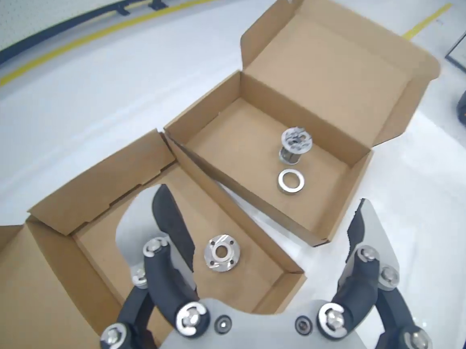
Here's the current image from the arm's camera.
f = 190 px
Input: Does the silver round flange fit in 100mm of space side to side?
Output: yes
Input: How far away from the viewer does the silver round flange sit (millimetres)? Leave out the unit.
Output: 308
